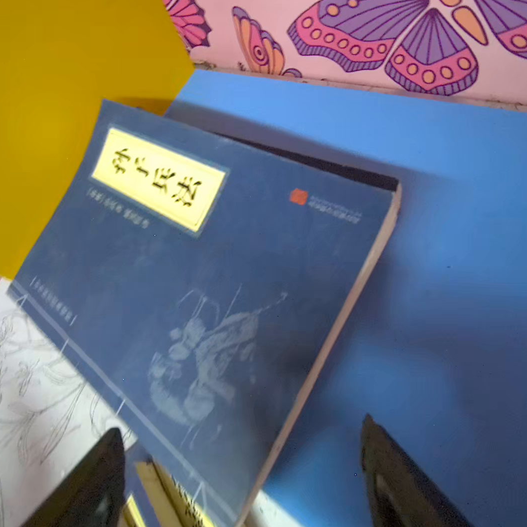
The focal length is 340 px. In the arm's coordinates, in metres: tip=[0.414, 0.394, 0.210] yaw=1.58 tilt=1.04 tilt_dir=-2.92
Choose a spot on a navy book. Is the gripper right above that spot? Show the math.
Navy book: pixel (205, 254)
Spot straight below the gripper: (268, 451)
Offset right in the image ≈ -0.023 m
Offset up in the image ≈ 0.074 m
Image right, in the arm's axes = (cos(yaw), sin(yaw)) = (cos(1.58), sin(1.58)) = (-0.009, 1.000)
Image up, in the arm's axes = (-sin(yaw), cos(yaw)) = (-1.000, -0.009)
Move = offset right * image right + offset up * image up = -0.023 * (-0.009, 1.000) + 0.074 * (-1.000, -0.009) = (-0.074, -0.024) m
New position = tip + move = (0.414, 0.394) + (-0.074, -0.024) = (0.340, 0.370) m
Length of the move = sqrt((-0.074)^2 + (-0.024)^2) = 0.078 m
Lined up (within 0.02 m)? 0.078 >= 0.02, so no
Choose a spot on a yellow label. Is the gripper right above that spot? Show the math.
Yellow label: pixel (158, 177)
Spot straight below the gripper: (268, 451)
Offset right in the image ≈ -0.050 m
Offset up in the image ≈ 0.121 m
Image right, in the arm's axes = (cos(yaw), sin(yaw)) = (cos(1.58), sin(1.58)) = (-0.009, 1.000)
Image up, in the arm's axes = (-sin(yaw), cos(yaw)) = (-1.000, -0.009)
Move = offset right * image right + offset up * image up = -0.050 * (-0.009, 1.000) + 0.121 * (-1.000, -0.009) = (-0.121, -0.051) m
New position = tip + move = (0.414, 0.394) + (-0.121, -0.051) = (0.293, 0.343) m
Length of the move = sqrt((-0.121)^2 + (-0.051)^2) = 0.131 m
Lined up (within 0.02 m)? 0.131 >= 0.02, so no
